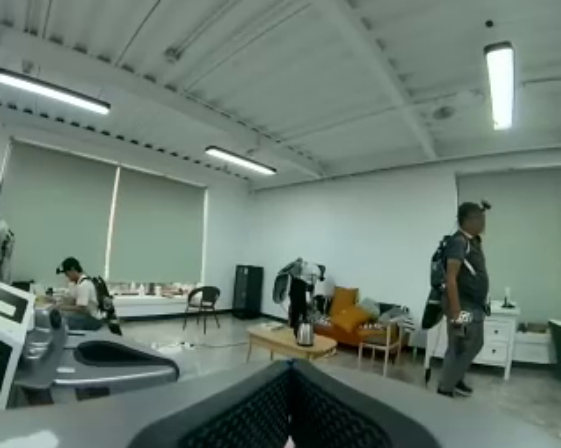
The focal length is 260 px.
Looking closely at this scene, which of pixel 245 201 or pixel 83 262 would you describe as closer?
pixel 83 262

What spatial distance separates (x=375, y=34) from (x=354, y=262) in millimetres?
3306

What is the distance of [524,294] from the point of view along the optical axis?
259.8cm

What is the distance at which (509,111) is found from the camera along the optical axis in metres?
1.77

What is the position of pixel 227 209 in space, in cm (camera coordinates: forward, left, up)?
(561.6, 112.4, 30.3)

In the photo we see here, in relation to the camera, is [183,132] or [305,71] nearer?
[305,71]

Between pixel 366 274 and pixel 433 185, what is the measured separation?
1.73 metres

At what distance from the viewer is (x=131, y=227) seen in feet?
14.38

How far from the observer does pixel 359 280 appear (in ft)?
13.53

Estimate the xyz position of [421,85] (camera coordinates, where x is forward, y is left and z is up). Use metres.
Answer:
(2.213, -1.334, 1.351)

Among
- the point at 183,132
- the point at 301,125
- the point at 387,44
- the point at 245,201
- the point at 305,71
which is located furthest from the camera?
the point at 245,201

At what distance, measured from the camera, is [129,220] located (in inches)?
171.84

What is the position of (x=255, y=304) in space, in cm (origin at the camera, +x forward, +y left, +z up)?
(534.9, 51.9, -167.5)

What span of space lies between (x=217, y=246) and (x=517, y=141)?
5.40 m

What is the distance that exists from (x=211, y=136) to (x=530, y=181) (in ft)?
14.85

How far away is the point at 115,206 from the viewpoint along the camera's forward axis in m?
4.19

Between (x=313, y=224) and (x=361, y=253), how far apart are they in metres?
1.08

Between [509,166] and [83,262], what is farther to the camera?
[83,262]

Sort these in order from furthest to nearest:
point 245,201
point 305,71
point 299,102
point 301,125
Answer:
point 245,201
point 301,125
point 299,102
point 305,71

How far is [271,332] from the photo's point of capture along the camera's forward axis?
264.1cm

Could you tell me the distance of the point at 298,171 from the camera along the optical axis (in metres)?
5.09

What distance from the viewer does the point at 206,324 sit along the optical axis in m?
4.39

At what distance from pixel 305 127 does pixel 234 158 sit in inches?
40.86
